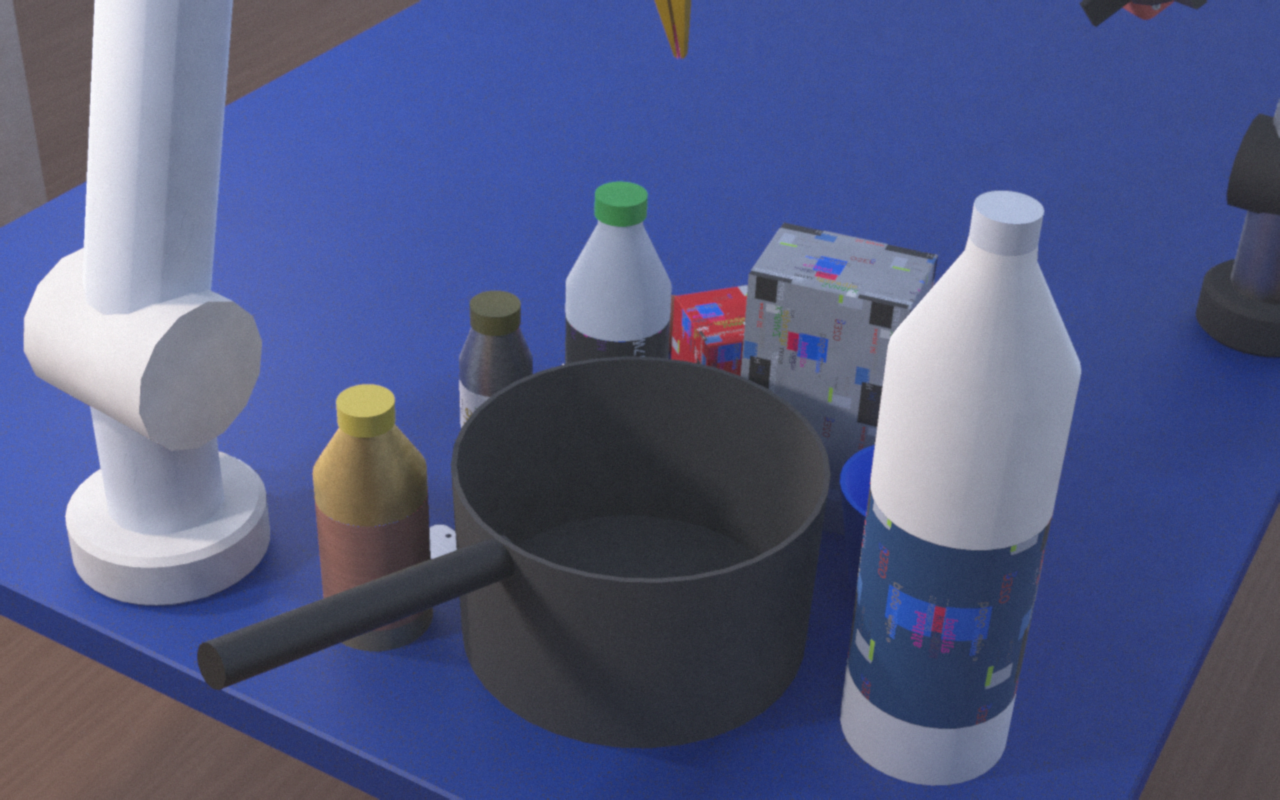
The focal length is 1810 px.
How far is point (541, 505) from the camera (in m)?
1.072
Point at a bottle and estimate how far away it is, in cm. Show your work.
Pixel: (960, 506)
Opposite edges: (872, 469), (1053, 505)
Size in pixels = √((1053 − 872)² + (505 − 469)²) = 185 px
Actual size ≈ 8.5 cm
Depth = focal length × actual size / size in pixels = 1810 × 8.5 / 185 = 83.2 cm
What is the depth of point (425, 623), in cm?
101.0
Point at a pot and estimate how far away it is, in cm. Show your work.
Pixel: (616, 509)
Opposite edges: (494, 696), (541, 371)
Size in pixels = √((541 − 494)² + (696 − 371)²) = 328 px
Actual size ≈ 18.5 cm
Depth = focal length × actual size / size in pixels = 1810 × 18.5 / 328 = 102.1 cm
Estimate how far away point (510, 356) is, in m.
1.064
